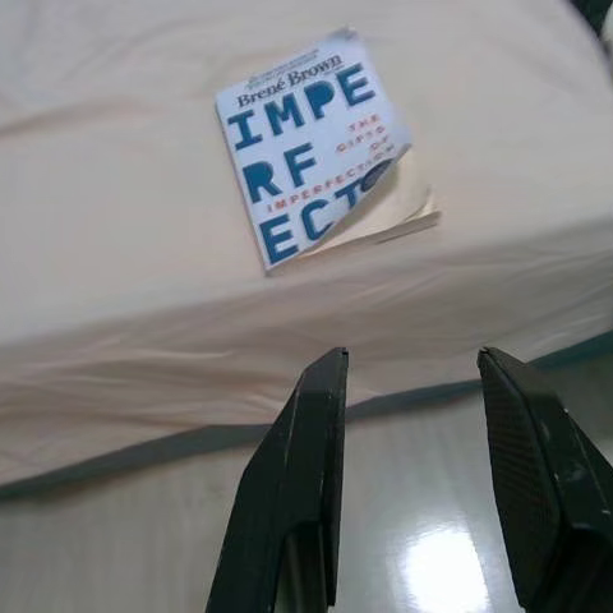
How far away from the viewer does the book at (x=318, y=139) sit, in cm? 46.6 centimeters.
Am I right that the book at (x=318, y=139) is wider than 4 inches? Yes.
